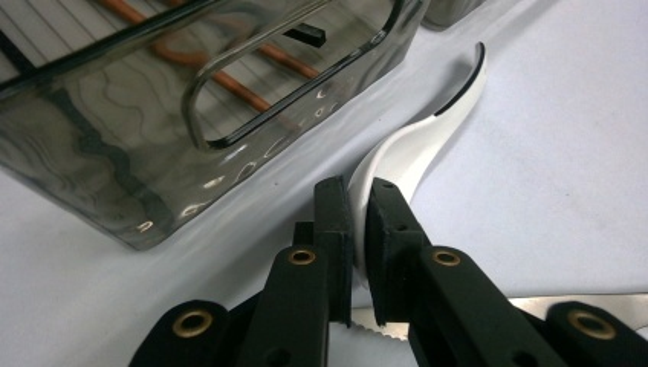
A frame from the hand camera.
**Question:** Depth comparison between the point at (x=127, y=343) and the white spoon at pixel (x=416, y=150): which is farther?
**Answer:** the white spoon at pixel (x=416, y=150)

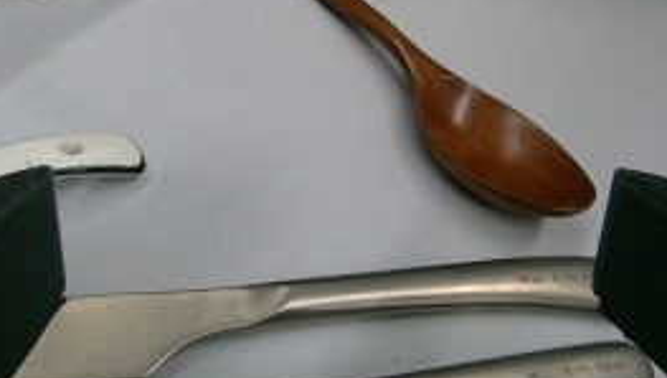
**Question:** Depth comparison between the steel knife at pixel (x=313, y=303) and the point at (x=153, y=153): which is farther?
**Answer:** the point at (x=153, y=153)

